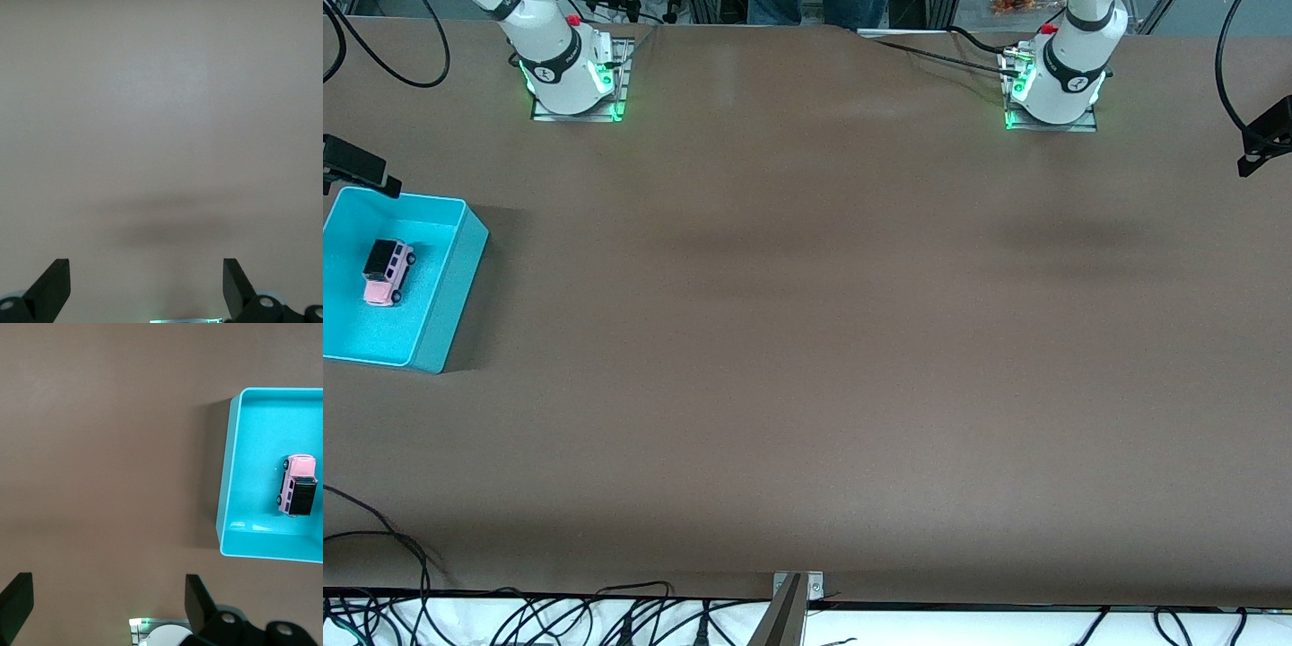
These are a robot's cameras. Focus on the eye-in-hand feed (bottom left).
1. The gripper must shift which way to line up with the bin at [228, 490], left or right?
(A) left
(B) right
B
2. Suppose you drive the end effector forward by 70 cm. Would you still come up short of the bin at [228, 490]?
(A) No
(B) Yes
A
